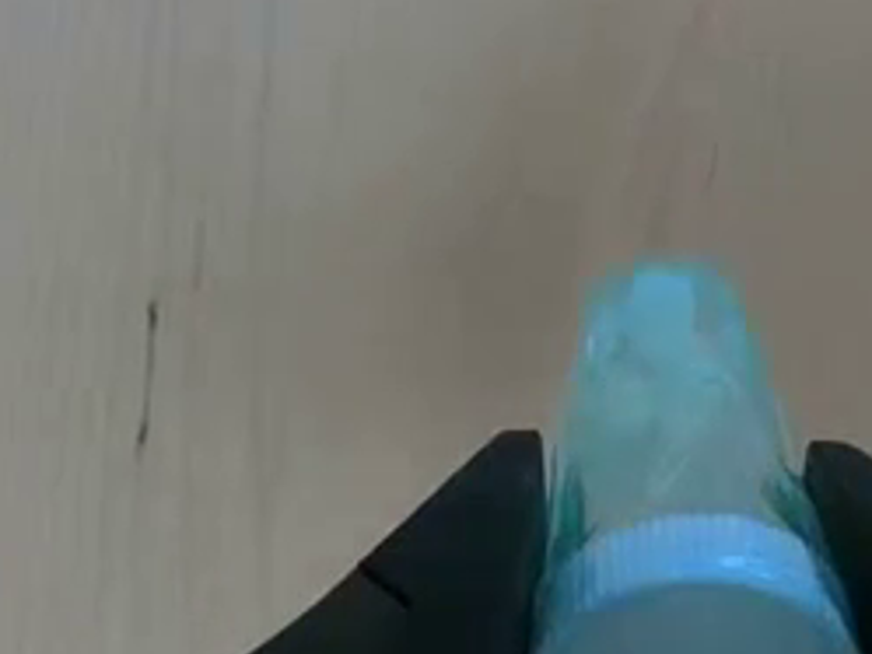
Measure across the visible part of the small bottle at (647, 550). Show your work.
Real span: about 2.0 cm
Opposite edges: (548, 550), (824, 550)
Span in pixels = 824 - 548 = 276 px
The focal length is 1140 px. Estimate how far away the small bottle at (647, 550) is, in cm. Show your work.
Distance from the camera = focal length * real span / span in pixels = 1140 * 2.0 / 276 = 8.3 cm
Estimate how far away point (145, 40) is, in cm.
14.8
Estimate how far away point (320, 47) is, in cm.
14.9
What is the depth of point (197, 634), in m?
0.162
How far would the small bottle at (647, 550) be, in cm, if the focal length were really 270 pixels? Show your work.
Distance from the camera = focal length * real span / span in pixels = 270 * 2.0 / 276 = 2.0 cm
